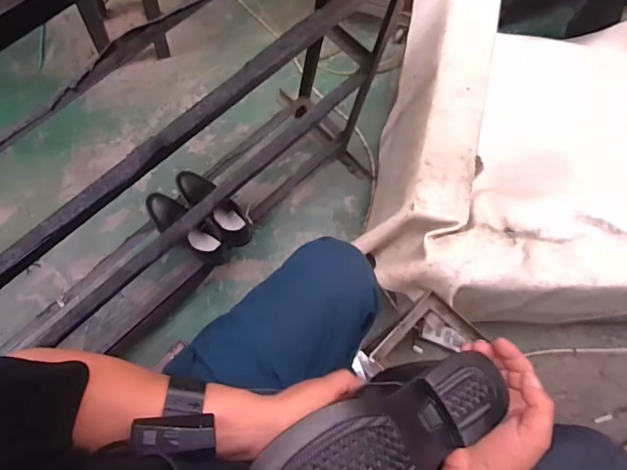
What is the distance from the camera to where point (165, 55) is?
144.8 cm

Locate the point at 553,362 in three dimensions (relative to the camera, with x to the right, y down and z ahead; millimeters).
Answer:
(673, 366, 1364)

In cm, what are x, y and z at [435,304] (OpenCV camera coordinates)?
(27.3, 16.1, 106.4)

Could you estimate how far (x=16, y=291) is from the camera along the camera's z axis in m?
1.131

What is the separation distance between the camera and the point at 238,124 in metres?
1.447

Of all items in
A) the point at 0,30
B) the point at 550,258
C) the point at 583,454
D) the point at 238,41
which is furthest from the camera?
the point at 238,41

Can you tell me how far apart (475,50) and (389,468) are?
112.7 cm

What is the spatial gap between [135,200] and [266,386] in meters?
0.972

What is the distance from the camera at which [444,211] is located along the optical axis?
1.045 metres

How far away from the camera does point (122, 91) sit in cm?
139.3

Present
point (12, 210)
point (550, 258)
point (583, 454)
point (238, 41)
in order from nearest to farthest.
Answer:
point (583, 454) → point (550, 258) → point (12, 210) → point (238, 41)

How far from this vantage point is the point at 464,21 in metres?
1.245

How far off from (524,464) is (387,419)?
0.128 m

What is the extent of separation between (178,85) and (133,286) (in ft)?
2.274

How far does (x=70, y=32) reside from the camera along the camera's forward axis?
143.7 centimetres

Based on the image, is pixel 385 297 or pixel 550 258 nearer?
pixel 550 258

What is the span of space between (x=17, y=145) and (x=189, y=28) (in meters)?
0.701

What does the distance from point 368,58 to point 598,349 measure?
1.061 m

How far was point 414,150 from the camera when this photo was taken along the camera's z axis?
1125mm

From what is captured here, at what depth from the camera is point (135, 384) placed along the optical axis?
394mm

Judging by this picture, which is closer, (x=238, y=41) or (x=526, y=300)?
(x=526, y=300)

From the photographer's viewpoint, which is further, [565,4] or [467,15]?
[565,4]

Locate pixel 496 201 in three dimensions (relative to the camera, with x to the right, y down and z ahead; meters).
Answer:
(0.426, -0.079, 1.126)
